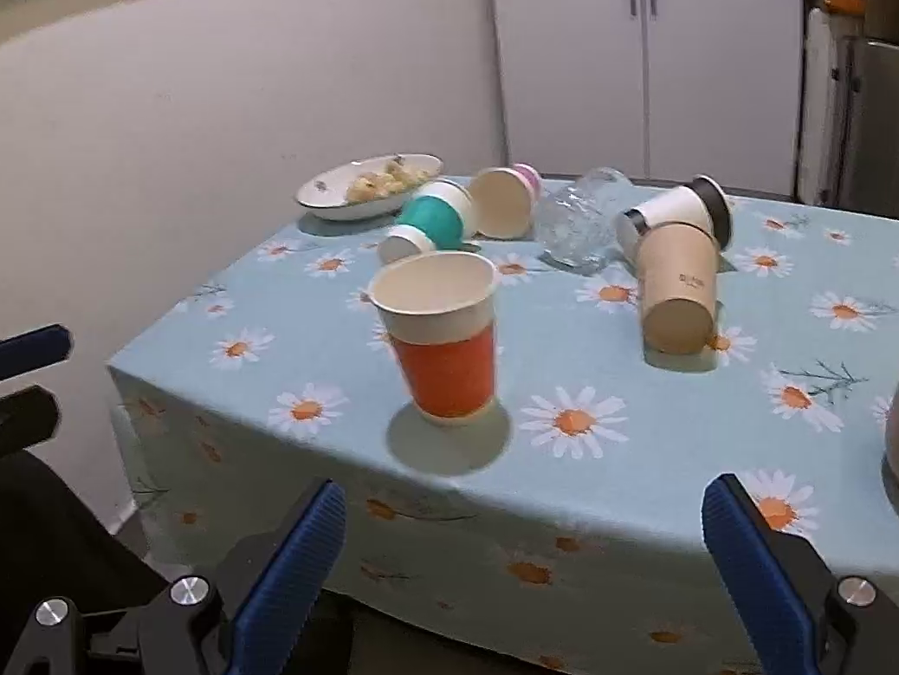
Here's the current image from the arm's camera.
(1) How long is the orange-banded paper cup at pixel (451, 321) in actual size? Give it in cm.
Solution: 10.4 cm.
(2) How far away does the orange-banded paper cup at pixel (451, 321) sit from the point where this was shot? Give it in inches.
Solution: 11.0 in.
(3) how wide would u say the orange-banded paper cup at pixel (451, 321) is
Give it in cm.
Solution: 5.9 cm.
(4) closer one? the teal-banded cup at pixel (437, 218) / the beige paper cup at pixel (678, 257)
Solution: The beige paper cup.
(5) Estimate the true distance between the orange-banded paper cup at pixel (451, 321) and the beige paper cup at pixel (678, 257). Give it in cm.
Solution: 18.2 cm.
